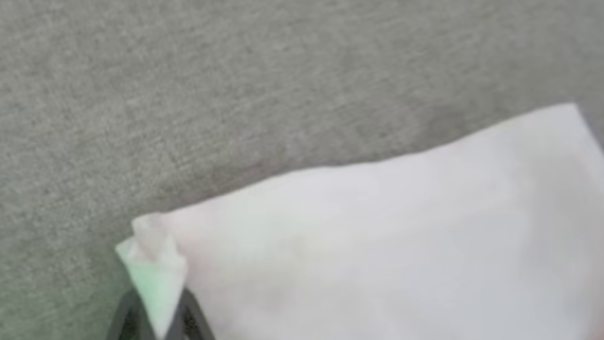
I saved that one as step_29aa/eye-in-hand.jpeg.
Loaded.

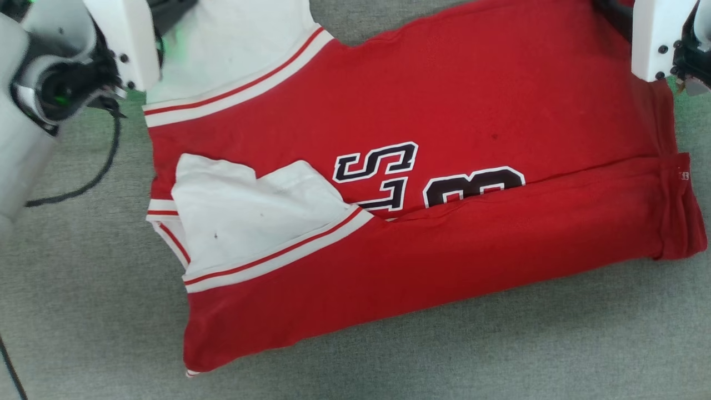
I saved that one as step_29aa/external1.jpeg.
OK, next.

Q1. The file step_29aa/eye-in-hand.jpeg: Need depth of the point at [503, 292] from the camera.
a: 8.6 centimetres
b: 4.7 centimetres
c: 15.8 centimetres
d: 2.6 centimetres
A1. c

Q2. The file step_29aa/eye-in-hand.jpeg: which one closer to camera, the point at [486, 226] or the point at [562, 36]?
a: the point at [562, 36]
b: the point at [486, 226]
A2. b

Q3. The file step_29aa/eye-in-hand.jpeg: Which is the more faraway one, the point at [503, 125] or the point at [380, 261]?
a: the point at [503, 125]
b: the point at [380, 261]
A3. a

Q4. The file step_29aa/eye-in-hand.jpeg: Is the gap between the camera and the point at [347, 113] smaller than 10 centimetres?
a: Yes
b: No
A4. b

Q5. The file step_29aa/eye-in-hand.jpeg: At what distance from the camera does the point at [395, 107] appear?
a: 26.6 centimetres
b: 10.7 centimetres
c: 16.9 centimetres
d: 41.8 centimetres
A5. c

